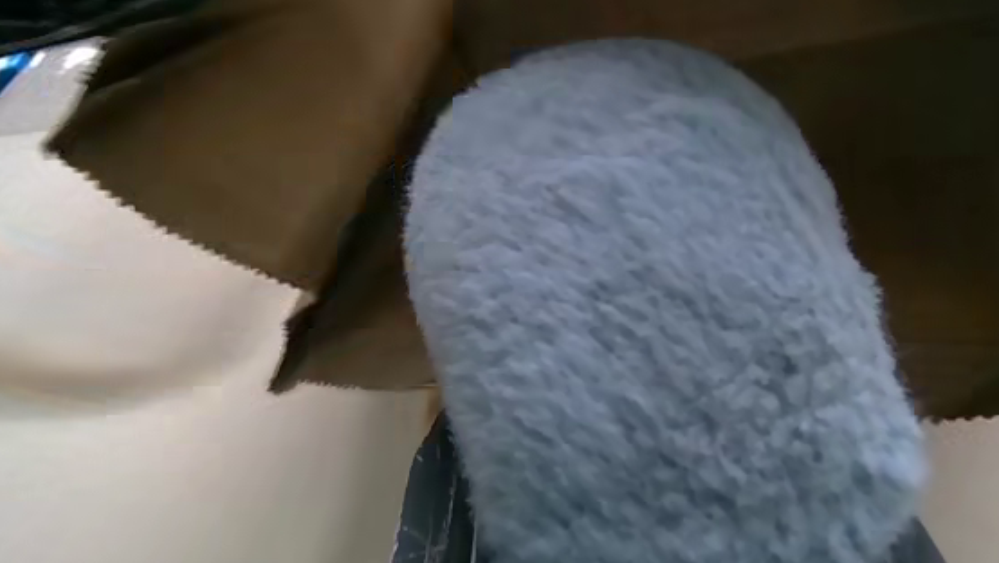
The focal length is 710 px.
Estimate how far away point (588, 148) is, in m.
0.06
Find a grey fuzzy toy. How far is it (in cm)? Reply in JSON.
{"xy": [686, 426], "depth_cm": 5.5}
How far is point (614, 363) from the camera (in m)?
0.06
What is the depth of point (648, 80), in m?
0.07
